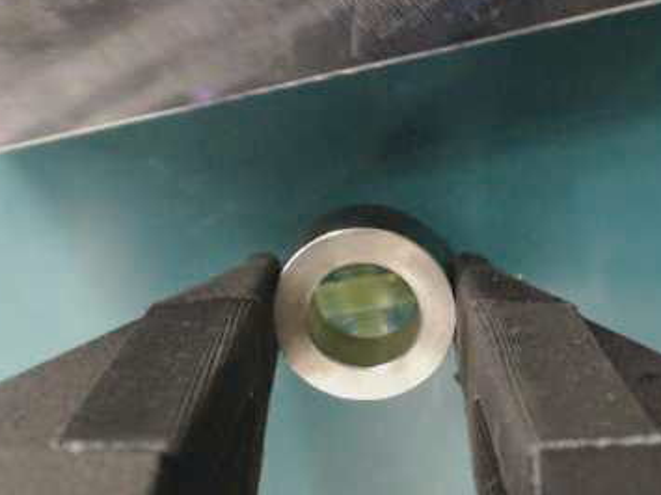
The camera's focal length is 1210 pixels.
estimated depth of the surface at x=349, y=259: 15.5 cm
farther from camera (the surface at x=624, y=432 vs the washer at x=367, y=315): The washer at x=367, y=315
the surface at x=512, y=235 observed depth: 16.7 cm
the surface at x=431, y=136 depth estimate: 16.4 cm
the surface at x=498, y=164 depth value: 16.4 cm
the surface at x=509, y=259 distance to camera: 16.9 cm
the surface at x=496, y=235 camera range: 16.8 cm
